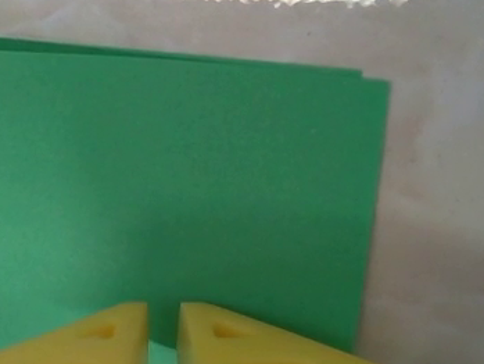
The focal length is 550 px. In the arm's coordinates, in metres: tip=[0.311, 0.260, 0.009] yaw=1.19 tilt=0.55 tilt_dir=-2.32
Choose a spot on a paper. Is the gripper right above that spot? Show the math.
Paper: pixel (124, 172)
Going straight down, the gripper lands at: (167, 327)
Error right in the image ≈ -0.007 m
Error up in the image ≈ 0.027 m
Image right, in the arm's axes = (cos(yaw), sin(yaw)) = (cos(1.19), sin(1.19)) = (0.372, 0.928)
Image up, in the arm's axes = (-sin(yaw), cos(yaw)) = (-0.928, 0.372)
Move = error right × image right + error up × image up = -0.007 × (0.372, 0.928) + 0.027 × (-0.928, 0.372) = (-0.028, 0.004) m
New position = tip + move = (0.311, 0.260) + (-0.028, 0.004) = (0.283, 0.264) m
Length of the move = √((-0.028)² + 0.004²) = 0.028 m
Lined up (within 0.02 m)? 0.028 ≥ 0.02, so no
